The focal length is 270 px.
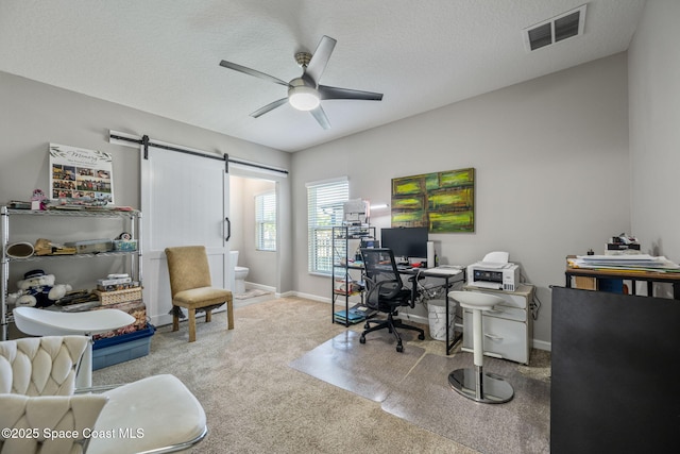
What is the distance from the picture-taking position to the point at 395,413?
1.85 meters

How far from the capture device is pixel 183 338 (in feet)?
10.3

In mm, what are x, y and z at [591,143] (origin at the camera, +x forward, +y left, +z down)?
(2496, -2326, -777)

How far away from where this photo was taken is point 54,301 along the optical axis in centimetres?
255

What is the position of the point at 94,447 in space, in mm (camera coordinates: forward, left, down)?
(858, 783, 700)

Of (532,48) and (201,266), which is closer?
(532,48)

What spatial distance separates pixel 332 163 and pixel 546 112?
2.87 m

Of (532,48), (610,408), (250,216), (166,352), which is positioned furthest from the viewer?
(250,216)

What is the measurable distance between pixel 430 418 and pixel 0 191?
417 cm

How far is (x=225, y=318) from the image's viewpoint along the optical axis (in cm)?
384

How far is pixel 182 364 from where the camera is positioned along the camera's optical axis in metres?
2.54

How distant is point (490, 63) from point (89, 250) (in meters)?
4.29

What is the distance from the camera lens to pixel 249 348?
2.88 metres

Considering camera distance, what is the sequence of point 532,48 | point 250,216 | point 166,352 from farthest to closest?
point 250,216, point 166,352, point 532,48

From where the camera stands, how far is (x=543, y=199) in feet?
8.95

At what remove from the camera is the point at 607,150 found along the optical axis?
2.43m

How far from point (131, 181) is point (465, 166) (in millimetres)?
4068

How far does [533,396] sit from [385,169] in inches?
115

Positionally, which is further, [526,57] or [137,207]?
[137,207]

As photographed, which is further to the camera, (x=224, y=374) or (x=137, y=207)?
(x=137, y=207)

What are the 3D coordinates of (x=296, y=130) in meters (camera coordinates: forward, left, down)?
(4.04, 0.65, -1.45)

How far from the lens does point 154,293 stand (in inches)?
137

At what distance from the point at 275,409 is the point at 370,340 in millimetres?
1378
